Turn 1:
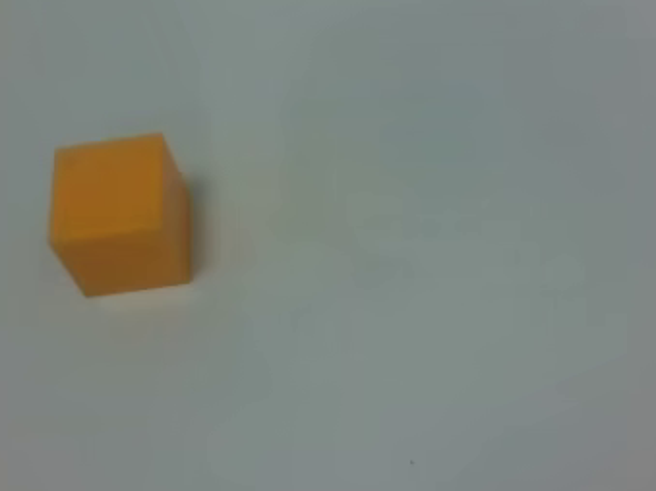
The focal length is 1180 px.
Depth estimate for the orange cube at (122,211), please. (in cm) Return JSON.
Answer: {"answer_cm": 34.4}
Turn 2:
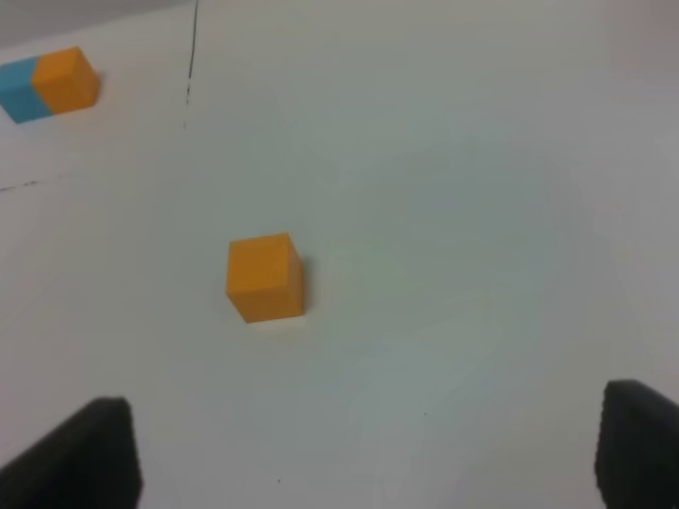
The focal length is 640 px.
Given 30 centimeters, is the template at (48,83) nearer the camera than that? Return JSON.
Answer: {"answer": false}
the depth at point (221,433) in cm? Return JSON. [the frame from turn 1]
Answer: {"answer_cm": 34.0}
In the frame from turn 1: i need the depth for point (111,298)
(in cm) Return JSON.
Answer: {"answer_cm": 37.0}
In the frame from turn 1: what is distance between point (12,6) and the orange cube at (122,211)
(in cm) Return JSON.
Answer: {"answer_cm": 14.7}
